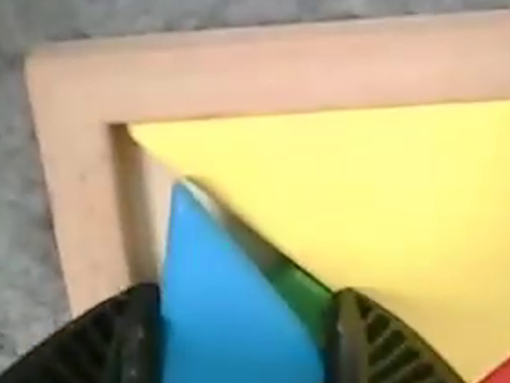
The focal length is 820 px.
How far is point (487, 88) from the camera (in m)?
0.113
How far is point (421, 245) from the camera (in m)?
0.123
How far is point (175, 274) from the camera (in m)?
0.116
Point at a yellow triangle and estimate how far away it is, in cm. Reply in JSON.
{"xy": [478, 216], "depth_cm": 12.1}
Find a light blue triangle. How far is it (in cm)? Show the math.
Pixel: (243, 358)
Edges: (165, 342), (319, 355)
Size in pixels = sqrt((319 - 165)^2 + (355 - 342)^2) = 155 px
Physical size ≈ 2.2 cm
Distance = focal length * physical size / size in pixels = 820 * 2.2 / 155 = 11.6 cm
